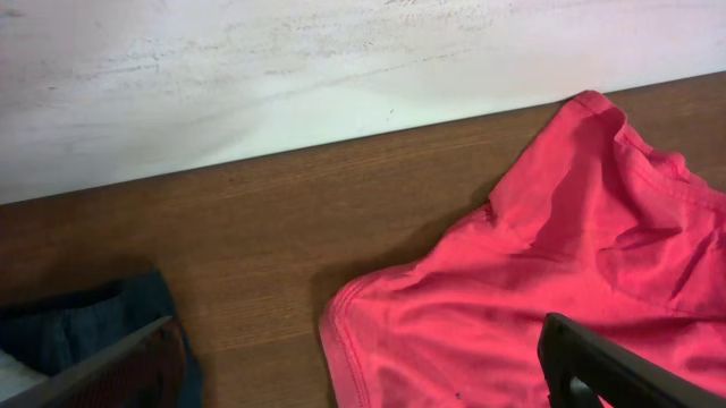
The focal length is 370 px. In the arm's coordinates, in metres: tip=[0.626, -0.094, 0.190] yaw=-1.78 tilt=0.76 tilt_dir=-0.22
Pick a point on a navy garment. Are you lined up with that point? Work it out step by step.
Navy garment: at (57, 329)
Where the gripper would land if lowered straight down: (360, 324)
Error right in the picture ≈ -0.186 m
Error up in the picture ≈ -0.005 m
Picture right, in the arm's axes = (cos(yaw), sin(yaw)) = (cos(-1.78), sin(-1.78)) = (-0.208, -0.978)
Picture up, in the arm's axes = (-sin(yaw), cos(yaw)) = (0.978, -0.208)
Move = error right * picture right + error up * picture up = -0.186 * (-0.208, -0.978) + (-0.005) * (0.978, -0.208) = (0.034, 0.183) m
Target = tip + move = (0.626, -0.094) + (0.034, 0.183) = (0.660, 0.089) m
Distance to move = sqrt(0.034^2 + 0.183^2) = 0.186 m
Lined up (within 0.02 m)? 0.186 >= 0.02, so no
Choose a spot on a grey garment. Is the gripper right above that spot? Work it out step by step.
Grey garment: at (20, 379)
Where the gripper would land if lowered straight down: (360, 324)
Error right in the picture ≈ -0.192 m
Error up in the picture ≈ -0.031 m
Picture right, in the arm's axes = (cos(yaw), sin(yaw)) = (cos(-1.78), sin(-1.78)) = (-0.208, -0.978)
Picture up, in the arm's axes = (-sin(yaw), cos(yaw)) = (0.978, -0.208)
Move = error right * picture right + error up * picture up = -0.192 * (-0.208, -0.978) + (-0.031) * (0.978, -0.208) = (0.010, 0.194) m
Target = tip + move = (0.626, -0.094) + (0.010, 0.194) = (0.636, 0.100) m
Distance to move = sqrt(0.010^2 + 0.194^2) = 0.194 m
Lined up (within 0.02 m)? 0.194 >= 0.02, so no
